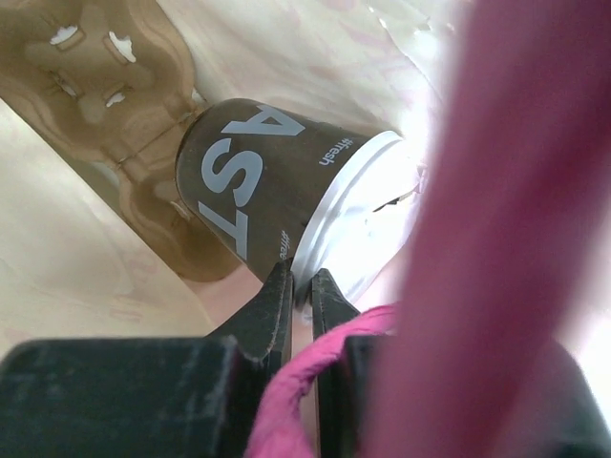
range to the spot at pixel (33,56)	228mm
the spot at pixel (357,271) depth estimate	160mm
nearest pick (the spot at pixel (331,156), the spot at pixel (98,143))	The spot at pixel (331,156)
lens-to-spot at pixel (297,274) distance	129mm
